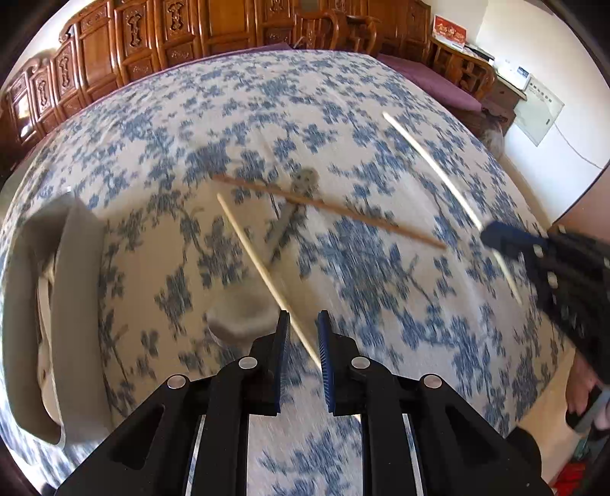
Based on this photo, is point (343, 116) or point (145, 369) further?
point (343, 116)

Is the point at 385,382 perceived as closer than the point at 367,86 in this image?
Yes

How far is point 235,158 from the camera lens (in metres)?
0.206

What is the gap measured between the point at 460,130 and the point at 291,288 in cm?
38.7

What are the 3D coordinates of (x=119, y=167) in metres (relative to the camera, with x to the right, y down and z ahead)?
(-0.225, -0.112, 0.201)

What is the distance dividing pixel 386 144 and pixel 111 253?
300 millimetres

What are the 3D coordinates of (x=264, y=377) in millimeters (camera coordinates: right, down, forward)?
(-14, 40, 72)

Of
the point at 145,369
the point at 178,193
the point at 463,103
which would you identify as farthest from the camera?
the point at 463,103

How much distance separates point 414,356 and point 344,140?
0.216 meters

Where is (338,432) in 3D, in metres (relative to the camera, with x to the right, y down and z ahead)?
(0.020, 0.104, 0.113)

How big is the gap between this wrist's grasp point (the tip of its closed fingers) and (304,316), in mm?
14

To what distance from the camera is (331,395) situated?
65 mm

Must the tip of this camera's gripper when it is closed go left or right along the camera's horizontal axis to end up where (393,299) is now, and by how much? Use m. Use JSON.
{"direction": "right", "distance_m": 0.062}

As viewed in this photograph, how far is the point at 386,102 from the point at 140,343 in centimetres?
42.1

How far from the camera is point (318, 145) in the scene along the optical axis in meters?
0.220

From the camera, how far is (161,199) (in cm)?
18.0

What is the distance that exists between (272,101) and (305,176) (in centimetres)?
16.1

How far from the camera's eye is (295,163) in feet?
0.674

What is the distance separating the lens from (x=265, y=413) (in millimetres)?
63

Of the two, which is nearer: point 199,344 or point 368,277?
point 199,344

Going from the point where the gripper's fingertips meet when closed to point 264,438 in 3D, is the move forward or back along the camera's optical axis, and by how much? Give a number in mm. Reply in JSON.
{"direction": "back", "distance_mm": 22}

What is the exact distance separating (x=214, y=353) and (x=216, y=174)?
6.01 inches

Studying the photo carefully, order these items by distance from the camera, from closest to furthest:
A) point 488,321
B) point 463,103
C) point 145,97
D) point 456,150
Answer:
point 488,321 < point 456,150 < point 145,97 < point 463,103

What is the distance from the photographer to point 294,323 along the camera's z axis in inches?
5.61

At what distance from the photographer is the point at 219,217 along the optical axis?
174 mm

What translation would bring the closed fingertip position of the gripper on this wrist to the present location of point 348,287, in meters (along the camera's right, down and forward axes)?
(0.030, -0.016, 0.025)

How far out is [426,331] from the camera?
0.471ft
